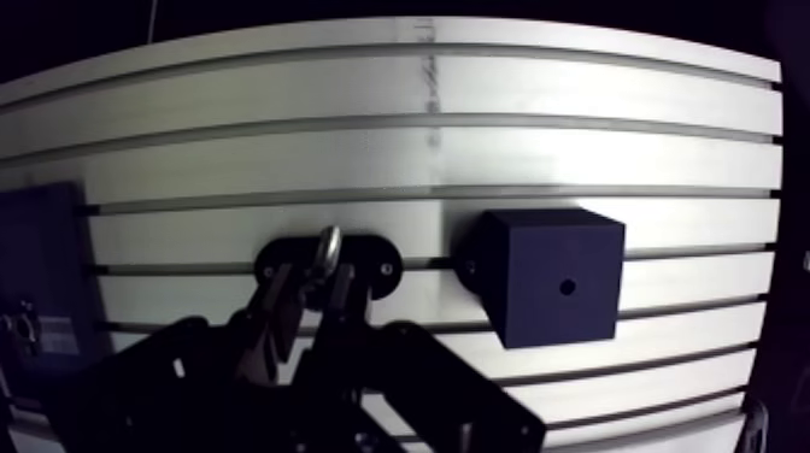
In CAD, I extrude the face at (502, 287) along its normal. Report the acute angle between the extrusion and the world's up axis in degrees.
82 degrees
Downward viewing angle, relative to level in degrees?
80 degrees
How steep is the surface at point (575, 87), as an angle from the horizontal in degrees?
0 degrees
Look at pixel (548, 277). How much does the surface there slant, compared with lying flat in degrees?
0 degrees
